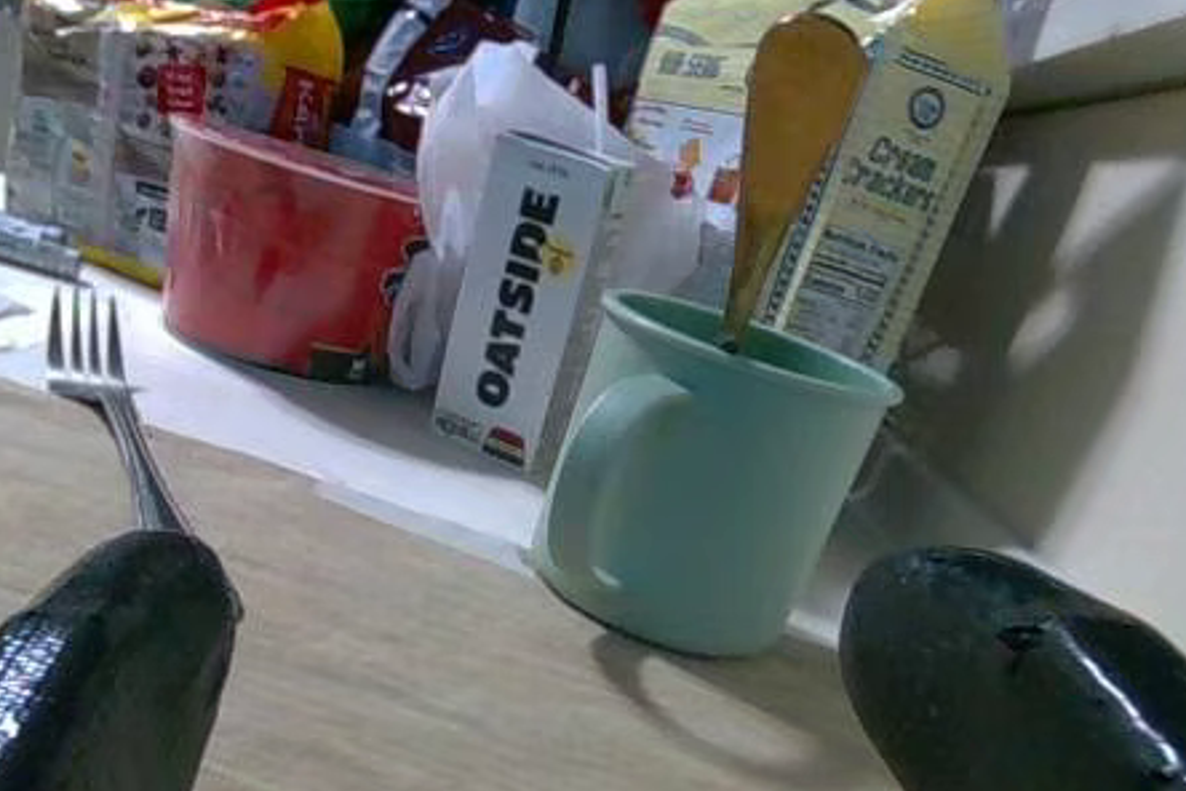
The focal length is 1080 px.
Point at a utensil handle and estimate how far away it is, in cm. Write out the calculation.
Position in the image: (637, 402)
Edges: (571, 572), (645, 374)
Size in pixels = sqrt((645 - 571)^2 + (572 - 374)^2) = 211 px
Physical size: about 5.3 cm
Distance from the camera = focal length * physical size / size in pixels = 1080 * 5.3 / 211 = 27.1 cm
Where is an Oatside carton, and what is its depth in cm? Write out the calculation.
Position in the image: (524, 322)
Edges: (492, 455), (567, 149)
Size in pixels = sqrt((567 - 492)^2 + (455 - 149)^2) = 315 px
Physical size: about 11.6 cm
Distance from the camera = focal length * physical size / size in pixels = 1080 * 11.6 / 315 = 39.8 cm
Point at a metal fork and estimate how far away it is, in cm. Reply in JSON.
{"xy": [86, 375], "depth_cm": 35.4}
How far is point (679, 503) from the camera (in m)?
0.270
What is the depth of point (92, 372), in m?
0.358
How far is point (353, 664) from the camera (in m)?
0.231
